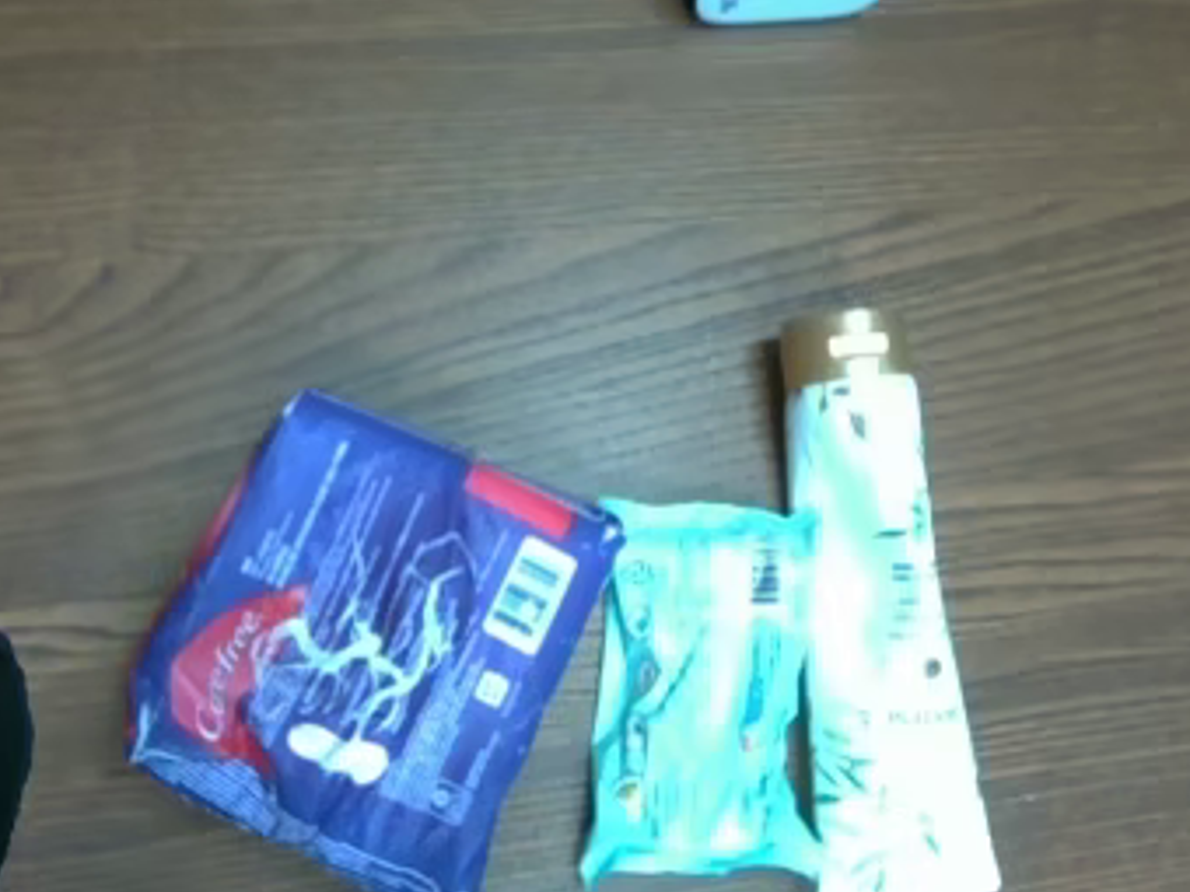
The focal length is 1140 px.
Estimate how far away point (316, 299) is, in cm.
43.5
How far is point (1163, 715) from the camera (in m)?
0.444
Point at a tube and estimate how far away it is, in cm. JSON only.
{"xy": [890, 729], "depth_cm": 38.8}
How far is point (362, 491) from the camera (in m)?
0.359
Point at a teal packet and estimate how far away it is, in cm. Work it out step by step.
Position in the image: (694, 813)
Edges: (600, 694), (799, 694)
Apparent size = 799 - 600 = 199 px
True size ≈ 7.0 cm
Distance = focal length * true size / apparent size = 1140 * 7.0 / 199 = 40.1 cm
